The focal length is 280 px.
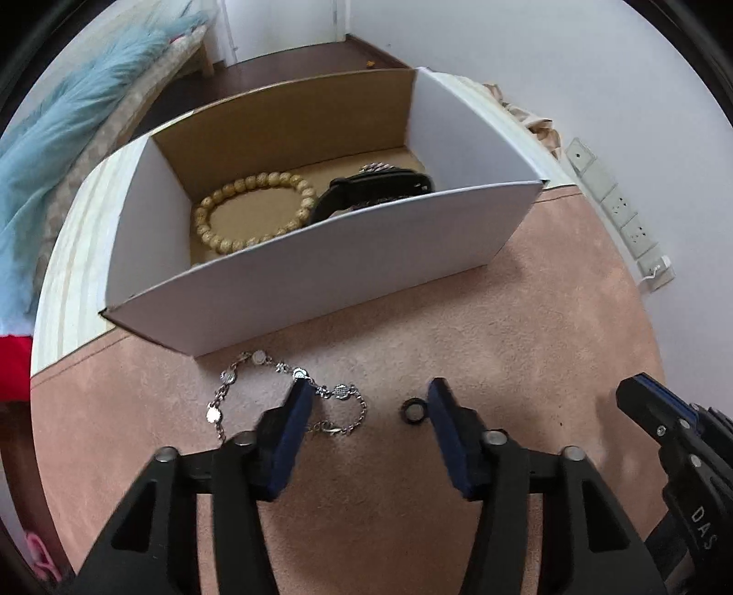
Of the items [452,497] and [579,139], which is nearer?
[452,497]

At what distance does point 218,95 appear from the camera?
3.508ft

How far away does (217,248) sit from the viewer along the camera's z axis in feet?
0.491

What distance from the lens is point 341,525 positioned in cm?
10.4

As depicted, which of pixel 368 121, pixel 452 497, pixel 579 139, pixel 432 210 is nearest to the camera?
pixel 432 210

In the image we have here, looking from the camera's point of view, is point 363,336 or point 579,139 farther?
point 579,139

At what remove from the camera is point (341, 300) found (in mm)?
130

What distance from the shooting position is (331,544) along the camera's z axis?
0.326 ft

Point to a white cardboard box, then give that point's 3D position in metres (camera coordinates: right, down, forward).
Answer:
(321, 256), at (-0.015, -0.017, 0.090)

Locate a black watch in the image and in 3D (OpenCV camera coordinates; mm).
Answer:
(371, 192), at (2, -68, 153)

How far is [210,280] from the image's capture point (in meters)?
0.077

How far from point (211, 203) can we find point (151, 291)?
0.123m

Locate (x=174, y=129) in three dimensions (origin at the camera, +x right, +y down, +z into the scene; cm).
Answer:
(-11.4, -10.6, 10.9)

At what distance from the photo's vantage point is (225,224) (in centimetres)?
16.0

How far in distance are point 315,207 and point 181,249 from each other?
3.48 inches

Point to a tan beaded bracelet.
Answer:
(257, 211)

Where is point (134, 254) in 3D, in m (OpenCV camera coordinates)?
(-0.105, -0.025, 0.092)

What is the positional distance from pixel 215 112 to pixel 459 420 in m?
0.195

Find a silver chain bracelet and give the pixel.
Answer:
(284, 389)

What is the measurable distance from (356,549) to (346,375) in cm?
9.0

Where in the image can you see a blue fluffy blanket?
(69, 128)

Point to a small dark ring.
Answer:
(413, 411)

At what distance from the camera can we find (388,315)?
14.4 cm
